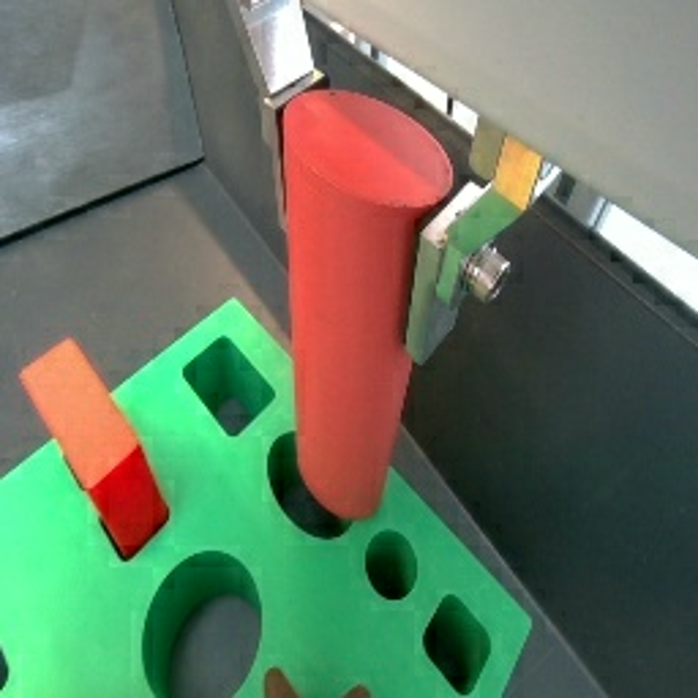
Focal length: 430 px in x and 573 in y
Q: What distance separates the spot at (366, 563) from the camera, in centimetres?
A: 23.2 centimetres.
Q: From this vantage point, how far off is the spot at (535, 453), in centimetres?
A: 24.3 centimetres.
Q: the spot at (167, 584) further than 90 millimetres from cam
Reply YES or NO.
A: YES.
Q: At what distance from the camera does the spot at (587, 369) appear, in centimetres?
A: 21.5 centimetres.
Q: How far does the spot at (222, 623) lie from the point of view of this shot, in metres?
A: 0.236 metres.
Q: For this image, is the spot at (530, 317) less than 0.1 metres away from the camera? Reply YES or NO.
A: NO.
